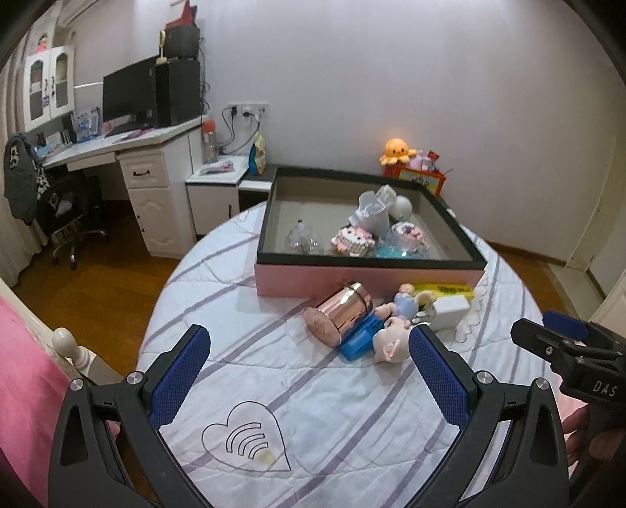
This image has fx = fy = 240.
**What is the true length of the rose-gold can, not its size in pixels in mm?**
64 mm

**I'm wondering whether the rose-gold can is less wide than 60 mm.**
yes

